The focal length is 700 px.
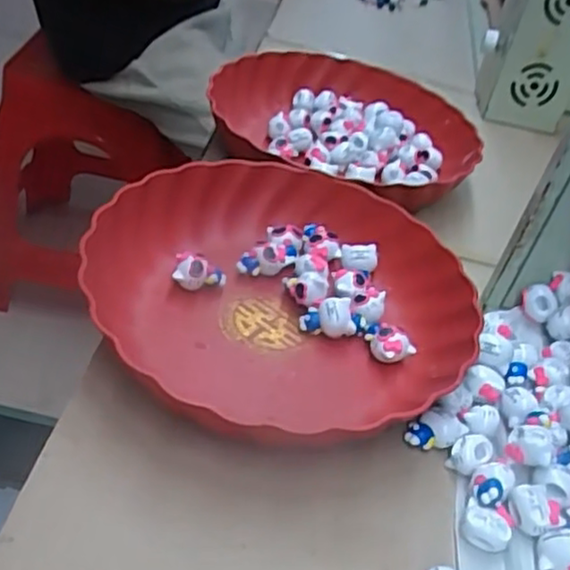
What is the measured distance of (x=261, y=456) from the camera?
383mm

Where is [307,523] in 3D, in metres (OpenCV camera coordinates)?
(0.011, 0.122, 0.355)

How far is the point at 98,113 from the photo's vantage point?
3.768 ft

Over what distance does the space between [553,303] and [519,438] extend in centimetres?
12.4

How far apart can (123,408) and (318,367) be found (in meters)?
0.13

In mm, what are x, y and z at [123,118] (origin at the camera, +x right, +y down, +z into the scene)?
(-259, -268, 1129)

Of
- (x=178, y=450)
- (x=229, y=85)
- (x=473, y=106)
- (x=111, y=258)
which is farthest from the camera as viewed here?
(x=473, y=106)

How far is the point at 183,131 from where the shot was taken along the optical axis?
106.3 centimetres

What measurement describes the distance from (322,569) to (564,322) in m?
0.23

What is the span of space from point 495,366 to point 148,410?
0.21m

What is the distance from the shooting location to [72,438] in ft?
1.18

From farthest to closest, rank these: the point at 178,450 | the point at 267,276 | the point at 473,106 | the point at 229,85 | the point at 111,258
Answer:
the point at 473,106
the point at 229,85
the point at 267,276
the point at 111,258
the point at 178,450

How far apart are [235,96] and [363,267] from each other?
26.6 centimetres

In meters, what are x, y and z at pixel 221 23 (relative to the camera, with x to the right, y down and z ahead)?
(-0.105, -0.432, 1.161)

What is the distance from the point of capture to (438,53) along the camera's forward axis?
1139mm

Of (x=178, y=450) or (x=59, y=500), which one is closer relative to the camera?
(x=59, y=500)

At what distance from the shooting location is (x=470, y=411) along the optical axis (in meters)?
0.41

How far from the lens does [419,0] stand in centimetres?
106.7

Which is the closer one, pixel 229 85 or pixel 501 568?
pixel 501 568

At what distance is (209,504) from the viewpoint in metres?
0.35

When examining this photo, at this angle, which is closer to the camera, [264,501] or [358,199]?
[264,501]

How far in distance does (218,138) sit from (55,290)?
841mm

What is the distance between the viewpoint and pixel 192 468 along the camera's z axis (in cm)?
37.0
